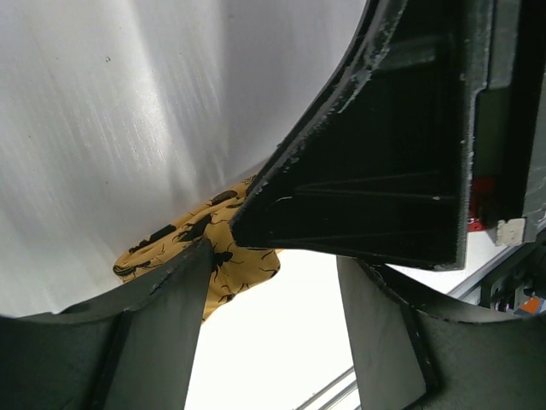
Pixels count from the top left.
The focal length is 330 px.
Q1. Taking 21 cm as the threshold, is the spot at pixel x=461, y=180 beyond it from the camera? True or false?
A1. false

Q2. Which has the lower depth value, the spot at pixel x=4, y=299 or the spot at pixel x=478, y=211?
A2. Of the spot at pixel x=4, y=299 and the spot at pixel x=478, y=211, the shallower in depth is the spot at pixel x=478, y=211.

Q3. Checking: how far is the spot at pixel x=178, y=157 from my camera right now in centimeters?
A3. The spot at pixel x=178, y=157 is at a depth of 15.4 cm.

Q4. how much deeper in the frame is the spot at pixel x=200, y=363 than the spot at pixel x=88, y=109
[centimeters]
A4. In this image, the spot at pixel x=200, y=363 is behind the spot at pixel x=88, y=109 by roughly 5.4 cm.

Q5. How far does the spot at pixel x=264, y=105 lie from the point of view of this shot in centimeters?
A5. The distance from the camera to the spot at pixel x=264, y=105 is 16.9 cm.

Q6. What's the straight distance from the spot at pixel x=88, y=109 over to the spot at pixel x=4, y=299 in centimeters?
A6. In the real scene, the spot at pixel x=88, y=109 and the spot at pixel x=4, y=299 are separated by 8.3 cm, point to point.

